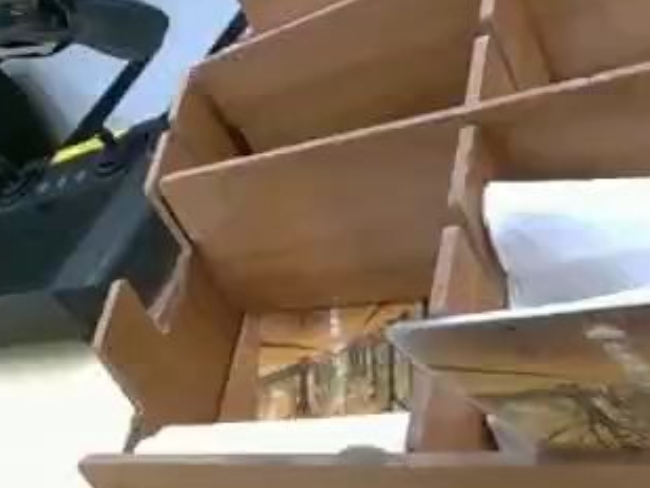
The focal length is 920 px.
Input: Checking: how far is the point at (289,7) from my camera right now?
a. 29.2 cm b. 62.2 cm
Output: a. 29.2 cm
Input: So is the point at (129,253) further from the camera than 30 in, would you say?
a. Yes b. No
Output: b. No
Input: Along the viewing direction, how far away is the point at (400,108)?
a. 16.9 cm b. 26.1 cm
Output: b. 26.1 cm
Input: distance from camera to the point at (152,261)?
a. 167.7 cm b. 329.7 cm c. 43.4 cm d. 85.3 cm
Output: c. 43.4 cm
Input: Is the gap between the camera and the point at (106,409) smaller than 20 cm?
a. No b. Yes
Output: a. No
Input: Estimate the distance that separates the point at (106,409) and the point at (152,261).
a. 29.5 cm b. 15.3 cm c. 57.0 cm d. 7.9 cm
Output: d. 7.9 cm
